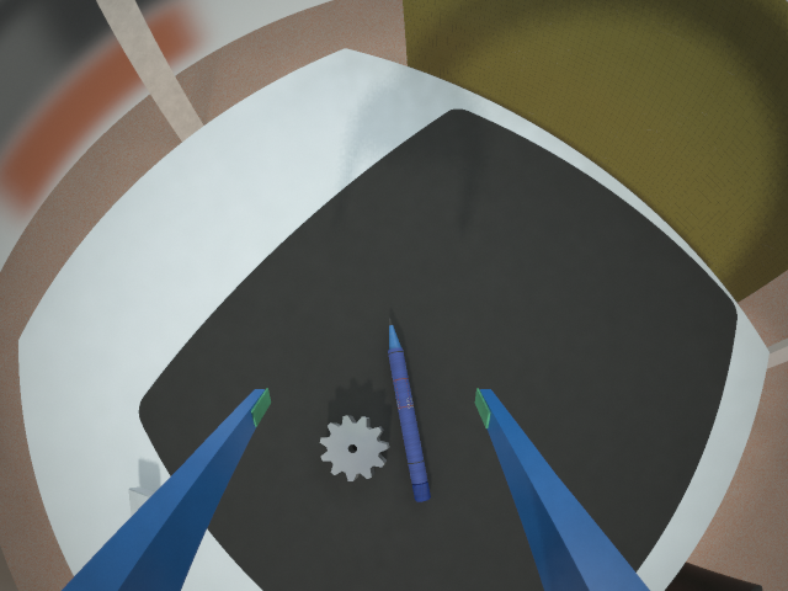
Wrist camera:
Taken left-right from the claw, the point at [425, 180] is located 0.043 metres to the right.
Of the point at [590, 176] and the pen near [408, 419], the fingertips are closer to the pen near [408, 419].
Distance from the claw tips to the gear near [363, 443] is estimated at 0.071 metres.
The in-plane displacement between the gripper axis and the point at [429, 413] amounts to 0.036 metres to the right and 0.050 metres down.
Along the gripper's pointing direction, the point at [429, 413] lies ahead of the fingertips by 0.058 metres.
